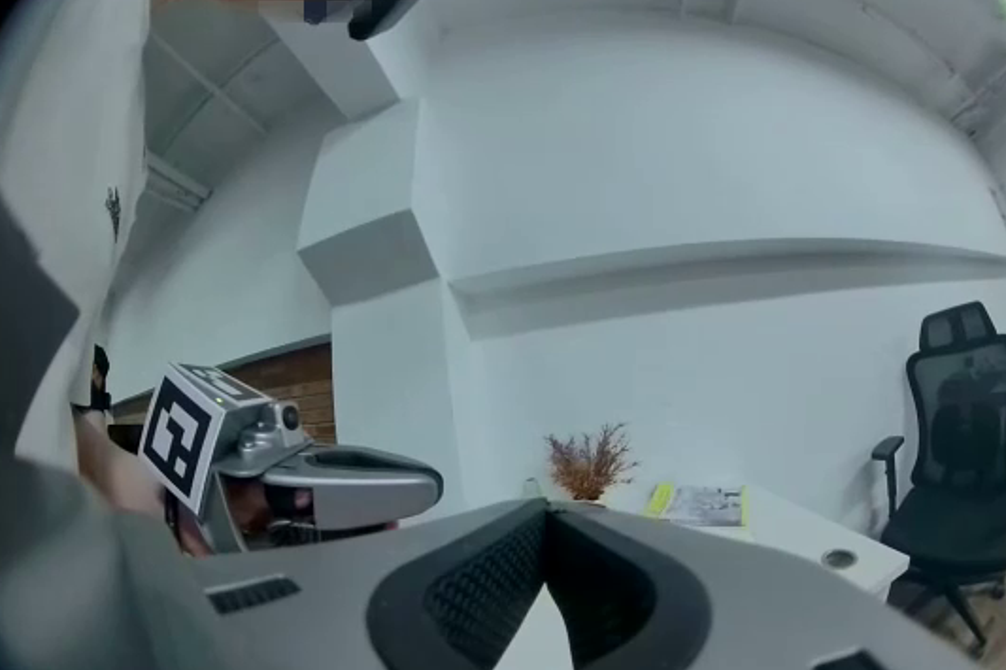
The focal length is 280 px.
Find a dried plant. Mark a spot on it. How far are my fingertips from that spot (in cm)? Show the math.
Where the fingertips would meet: at (528, 495), depth ~ 10.7 cm
Dried plant: at (586, 467), depth ~ 68.7 cm
Ahead = object depth - fingertip depth = 68.7 - 10.7 = 58.0 cm
Right of the fingertips ~ 10.6 cm
Down from the fingertips ~ 21.3 cm
Straight-line distance = sqrt(ahead**2 + right**2 + down**2) = sqrt(58.0**2 + 10.6**2 + 21.3**2) = 62.7 cm
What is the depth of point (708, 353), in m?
0.829
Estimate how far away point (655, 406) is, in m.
0.827
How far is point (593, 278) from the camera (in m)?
0.882
